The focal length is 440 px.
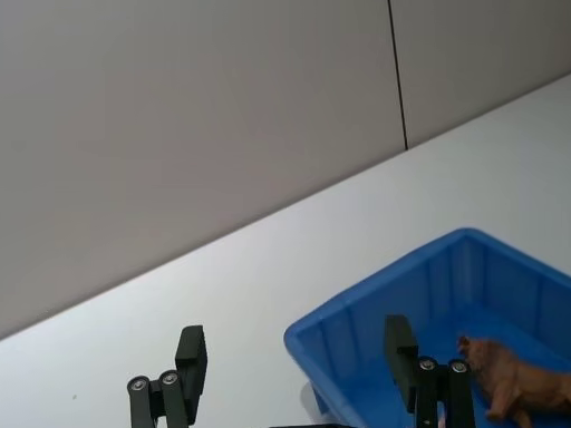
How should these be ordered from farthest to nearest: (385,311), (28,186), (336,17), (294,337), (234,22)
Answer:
1. (336,17)
2. (234,22)
3. (28,186)
4. (385,311)
5. (294,337)

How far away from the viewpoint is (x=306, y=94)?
1.700ft

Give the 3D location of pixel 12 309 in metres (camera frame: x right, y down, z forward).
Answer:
(-0.281, 0.098, 0.447)

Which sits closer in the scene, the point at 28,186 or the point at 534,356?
the point at 534,356

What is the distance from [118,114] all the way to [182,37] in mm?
101

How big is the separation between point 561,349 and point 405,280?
111 millimetres

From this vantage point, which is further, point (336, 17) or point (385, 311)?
point (336, 17)

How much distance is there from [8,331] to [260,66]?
39.3 cm

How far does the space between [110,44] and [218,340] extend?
295mm

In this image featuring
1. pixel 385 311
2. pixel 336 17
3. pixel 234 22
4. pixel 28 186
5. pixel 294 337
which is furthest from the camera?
pixel 336 17

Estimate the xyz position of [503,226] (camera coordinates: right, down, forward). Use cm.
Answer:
(22.1, 1.3, 45.3)

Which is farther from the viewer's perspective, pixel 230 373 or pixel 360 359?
pixel 230 373

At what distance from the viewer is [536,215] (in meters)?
0.458

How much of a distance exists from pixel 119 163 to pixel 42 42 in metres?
0.130

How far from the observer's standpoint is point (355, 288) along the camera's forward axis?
1.063 ft

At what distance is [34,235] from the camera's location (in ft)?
1.406

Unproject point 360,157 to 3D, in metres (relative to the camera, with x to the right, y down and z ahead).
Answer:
(0.101, -0.076, 0.594)

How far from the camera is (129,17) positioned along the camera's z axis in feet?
1.331

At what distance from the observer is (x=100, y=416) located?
0.350 metres

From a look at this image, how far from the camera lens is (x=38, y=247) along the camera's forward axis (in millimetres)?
435

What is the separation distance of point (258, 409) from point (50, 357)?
212 millimetres

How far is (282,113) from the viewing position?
0.511m

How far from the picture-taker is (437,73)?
0.601m
